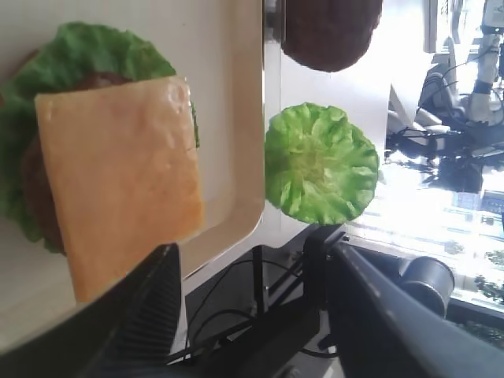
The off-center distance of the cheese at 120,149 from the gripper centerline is 6 cm to the left.
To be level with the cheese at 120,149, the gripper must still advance 5 cm.
